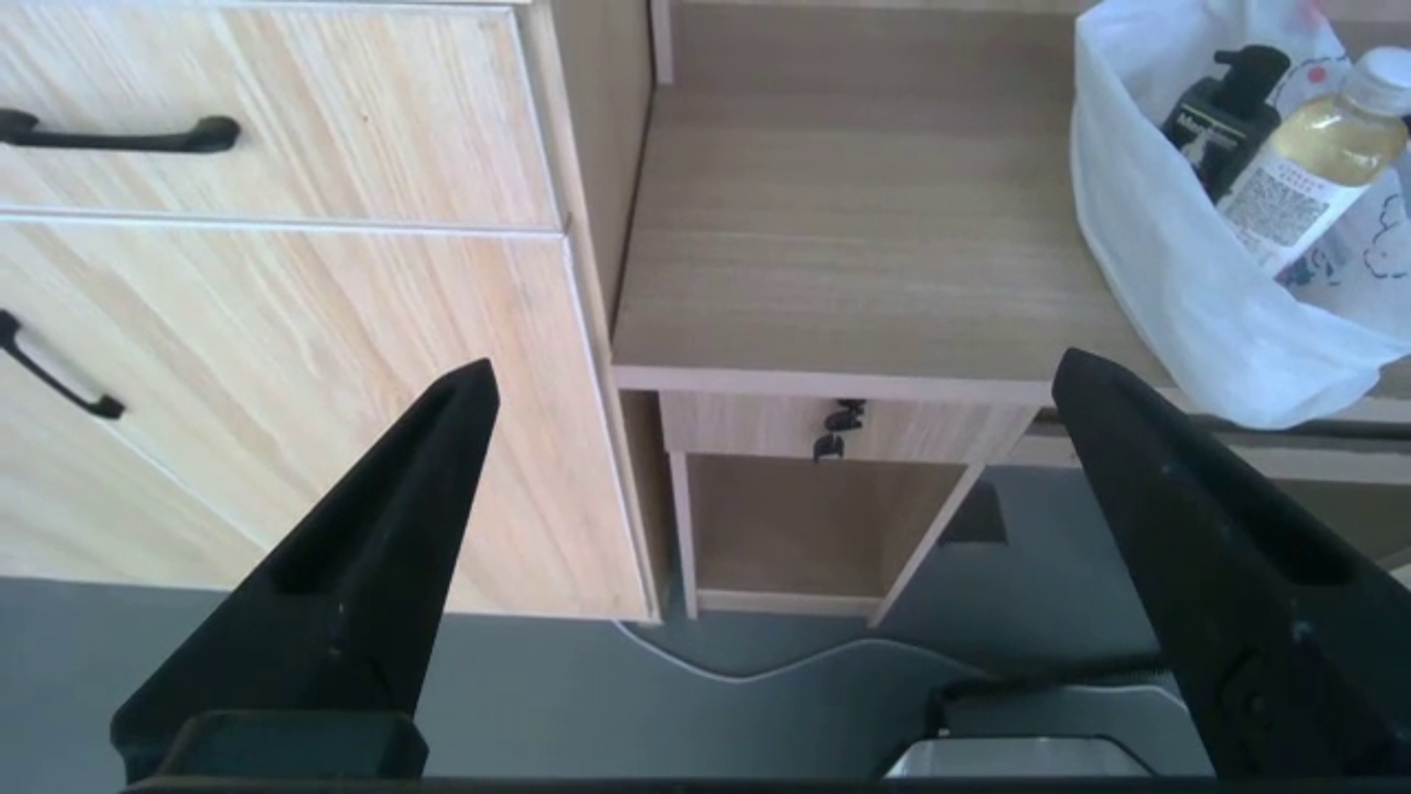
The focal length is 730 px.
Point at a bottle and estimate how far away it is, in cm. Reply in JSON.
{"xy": [1334, 144], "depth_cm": 42.0}
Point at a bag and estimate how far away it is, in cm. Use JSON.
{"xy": [1271, 349], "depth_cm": 42.5}
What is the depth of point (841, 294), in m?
0.532
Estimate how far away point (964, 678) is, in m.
1.069
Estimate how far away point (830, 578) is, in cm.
102.4
